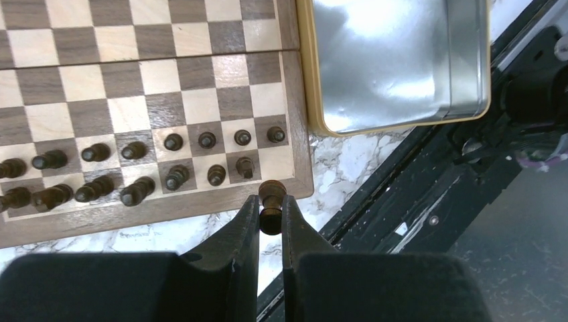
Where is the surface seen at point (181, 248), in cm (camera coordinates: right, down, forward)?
(-10.9, 8.7, 29.9)

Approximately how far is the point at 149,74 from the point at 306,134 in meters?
0.151

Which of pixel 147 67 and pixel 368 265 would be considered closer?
pixel 368 265

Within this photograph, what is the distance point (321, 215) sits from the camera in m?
0.329

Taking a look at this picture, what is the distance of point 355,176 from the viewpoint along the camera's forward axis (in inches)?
13.08

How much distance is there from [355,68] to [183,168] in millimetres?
205

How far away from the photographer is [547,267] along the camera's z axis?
0.411 meters

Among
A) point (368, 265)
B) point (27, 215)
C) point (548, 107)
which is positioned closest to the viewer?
point (368, 265)

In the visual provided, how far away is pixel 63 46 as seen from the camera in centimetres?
23.4

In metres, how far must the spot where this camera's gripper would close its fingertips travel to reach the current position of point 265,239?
0.180

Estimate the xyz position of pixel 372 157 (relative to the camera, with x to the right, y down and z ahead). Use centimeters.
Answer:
(9.9, -0.8, 33.4)

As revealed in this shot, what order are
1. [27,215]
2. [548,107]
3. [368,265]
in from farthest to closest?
1. [548,107]
2. [27,215]
3. [368,265]

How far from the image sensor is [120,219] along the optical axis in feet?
0.852

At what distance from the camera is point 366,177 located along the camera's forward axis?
335 millimetres

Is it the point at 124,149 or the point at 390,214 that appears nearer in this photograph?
the point at 124,149

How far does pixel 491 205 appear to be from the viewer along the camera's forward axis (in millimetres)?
375

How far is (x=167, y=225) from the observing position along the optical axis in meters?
0.293

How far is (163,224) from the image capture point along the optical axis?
292 mm

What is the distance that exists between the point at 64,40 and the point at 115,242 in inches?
7.28

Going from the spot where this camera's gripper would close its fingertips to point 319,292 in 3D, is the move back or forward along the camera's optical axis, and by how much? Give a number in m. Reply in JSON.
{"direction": "back", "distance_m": 0.116}

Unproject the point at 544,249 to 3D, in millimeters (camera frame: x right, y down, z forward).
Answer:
(364, 121, 405)

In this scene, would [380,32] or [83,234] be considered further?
[380,32]

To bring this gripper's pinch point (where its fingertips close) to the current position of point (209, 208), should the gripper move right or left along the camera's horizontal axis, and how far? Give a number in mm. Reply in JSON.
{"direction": "left", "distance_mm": 66}

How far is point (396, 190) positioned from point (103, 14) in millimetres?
342

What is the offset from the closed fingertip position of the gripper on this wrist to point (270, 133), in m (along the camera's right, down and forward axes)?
(-0.008, -0.048, 0.125)

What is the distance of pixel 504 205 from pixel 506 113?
12.4 cm

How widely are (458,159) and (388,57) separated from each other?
0.154 meters
